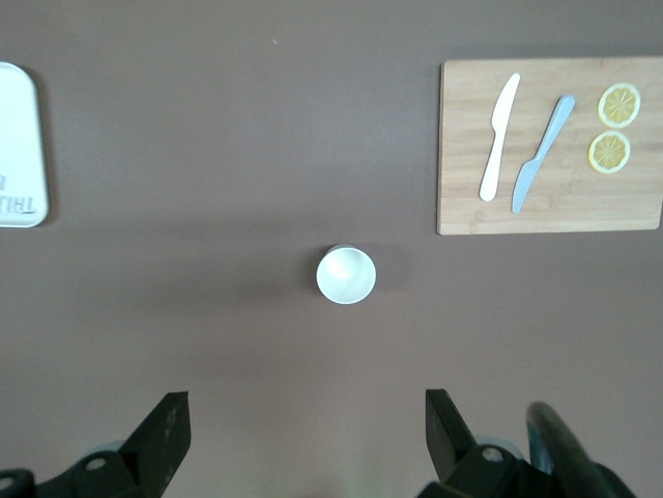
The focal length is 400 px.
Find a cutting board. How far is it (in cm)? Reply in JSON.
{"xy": [572, 197], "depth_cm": 58.6}
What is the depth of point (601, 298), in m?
0.627
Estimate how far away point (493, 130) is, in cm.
56.4
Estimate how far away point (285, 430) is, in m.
0.655
